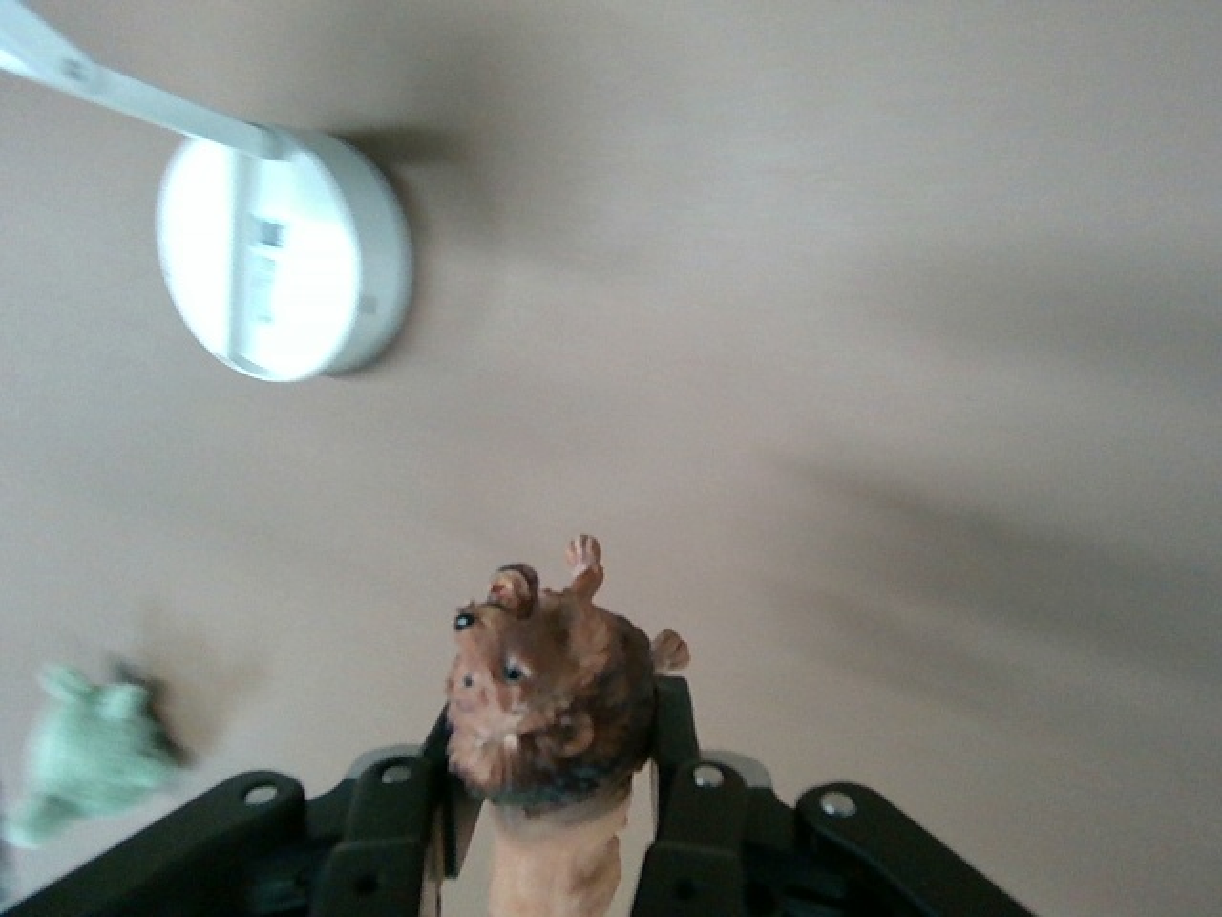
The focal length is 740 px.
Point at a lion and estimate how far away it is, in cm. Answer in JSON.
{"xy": [547, 719], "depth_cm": 10.6}
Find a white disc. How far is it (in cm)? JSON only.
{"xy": [281, 253], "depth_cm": 34.2}
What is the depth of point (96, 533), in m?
0.50
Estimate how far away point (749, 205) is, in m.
0.29
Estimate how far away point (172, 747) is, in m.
0.53
